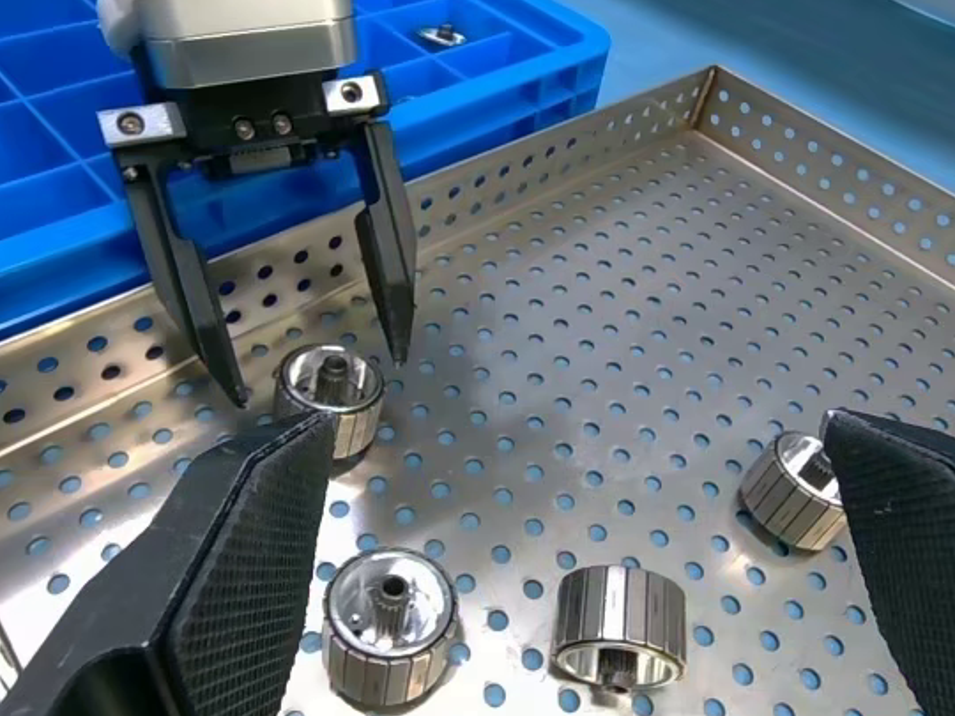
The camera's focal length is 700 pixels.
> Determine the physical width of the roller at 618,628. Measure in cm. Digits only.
3.4
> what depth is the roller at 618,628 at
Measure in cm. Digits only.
17.6
